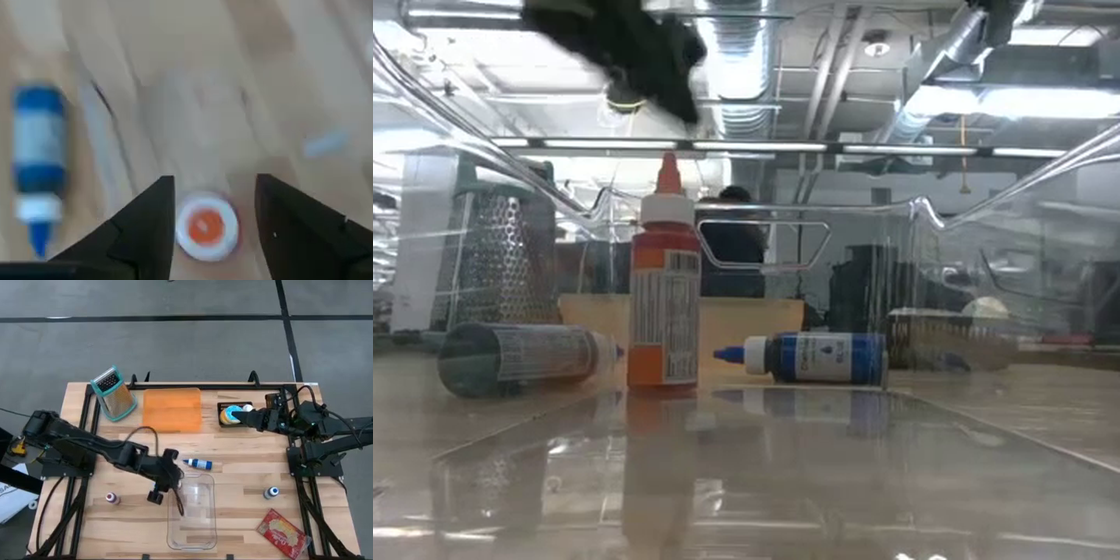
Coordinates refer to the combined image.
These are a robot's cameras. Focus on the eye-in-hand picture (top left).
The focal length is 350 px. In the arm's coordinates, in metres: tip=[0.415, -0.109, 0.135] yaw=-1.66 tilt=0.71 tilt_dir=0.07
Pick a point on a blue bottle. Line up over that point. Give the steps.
Blue bottle: at (41, 151)
Where the gripper would land: (230, 226)
Error right in the picture ≈ -0.123 m
Error up in the picture ≈ 0.046 m
Picture right, in the arm's axes = (cos(yaw), sin(yaw)) = (cos(-1.66), sin(-1.66)) = (-0.089, -0.996)
Picture up, in the arm's axes = (-sin(yaw), cos(yaw)) = (0.996, -0.089)
Move = error right × picture right + error up × picture up = -0.123 × (-0.089, -0.996) + 0.046 × (0.996, -0.089) = (0.057, 0.118) m
Target = tip + move = (0.415, -0.109) + (0.057, 0.118) = (0.472, 0.009) m
Distance to move = √(0.057² + 0.118²) = 0.131 m
Lined up to begin with (within 0.02 m)? 0.131 ≥ 0.02, so no
